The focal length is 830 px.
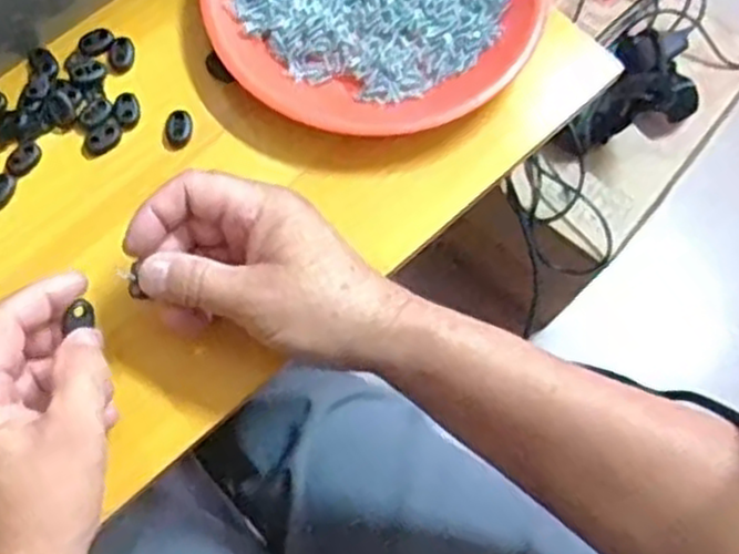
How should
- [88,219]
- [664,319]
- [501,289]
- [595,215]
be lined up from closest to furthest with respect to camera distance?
[88,219], [595,215], [501,289], [664,319]

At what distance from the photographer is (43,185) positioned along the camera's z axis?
45.4cm

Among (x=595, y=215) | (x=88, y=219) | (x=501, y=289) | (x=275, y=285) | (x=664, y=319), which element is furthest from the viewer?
(x=664, y=319)

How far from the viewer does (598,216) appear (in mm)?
748

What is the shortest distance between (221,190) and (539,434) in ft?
0.59

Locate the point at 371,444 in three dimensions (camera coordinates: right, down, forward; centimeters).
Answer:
(0.1, 10.8, 54.3)

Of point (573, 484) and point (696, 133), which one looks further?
point (696, 133)

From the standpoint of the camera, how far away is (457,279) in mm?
921

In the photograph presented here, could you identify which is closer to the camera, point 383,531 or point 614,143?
point 383,531

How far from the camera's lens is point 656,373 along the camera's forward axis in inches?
45.85

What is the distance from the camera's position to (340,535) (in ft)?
1.73

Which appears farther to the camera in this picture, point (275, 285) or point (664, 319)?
point (664, 319)

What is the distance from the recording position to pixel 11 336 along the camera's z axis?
0.35 metres

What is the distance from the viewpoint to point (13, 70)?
47.3 cm

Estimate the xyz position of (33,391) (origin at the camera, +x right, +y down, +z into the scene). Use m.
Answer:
(-0.161, 0.055, 0.384)

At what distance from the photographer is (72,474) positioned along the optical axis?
33.6cm

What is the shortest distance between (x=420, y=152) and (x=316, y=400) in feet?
0.64

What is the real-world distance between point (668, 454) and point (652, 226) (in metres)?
0.84

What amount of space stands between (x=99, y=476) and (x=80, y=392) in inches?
1.44

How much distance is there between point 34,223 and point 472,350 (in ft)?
0.82

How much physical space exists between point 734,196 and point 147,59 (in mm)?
874

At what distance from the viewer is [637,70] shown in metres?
0.76

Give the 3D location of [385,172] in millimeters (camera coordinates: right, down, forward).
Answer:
(8, -59, 473)
